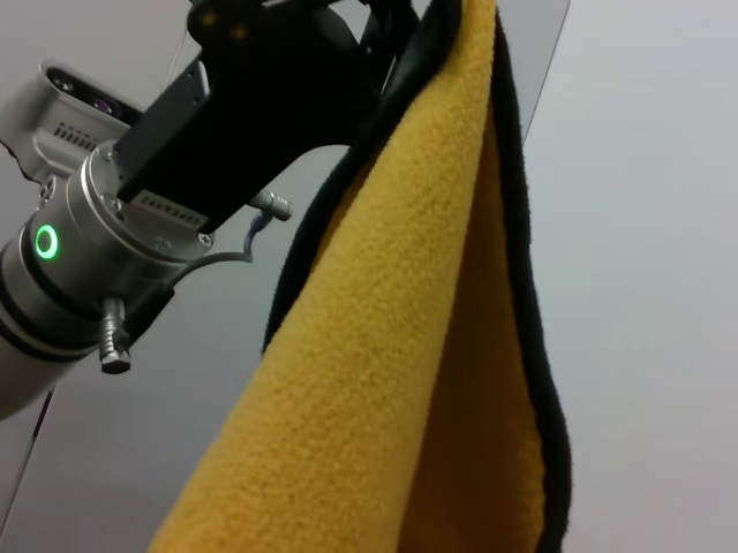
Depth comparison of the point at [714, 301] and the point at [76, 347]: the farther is the point at [714, 301].
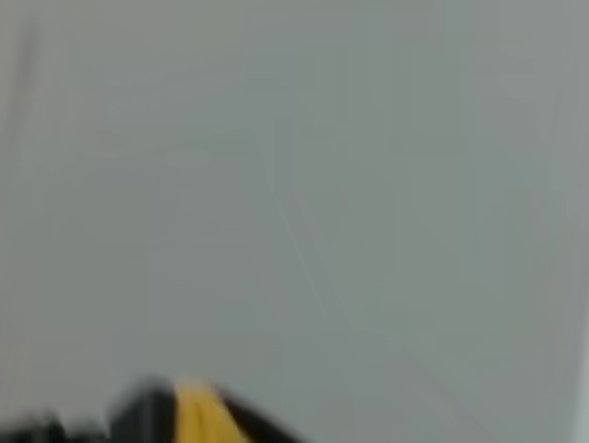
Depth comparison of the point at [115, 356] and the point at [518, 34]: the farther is the point at [518, 34].
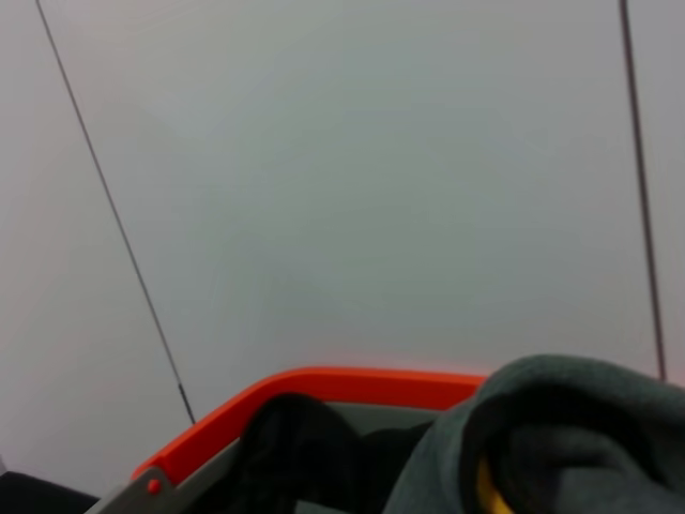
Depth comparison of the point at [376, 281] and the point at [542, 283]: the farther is the point at [376, 281].
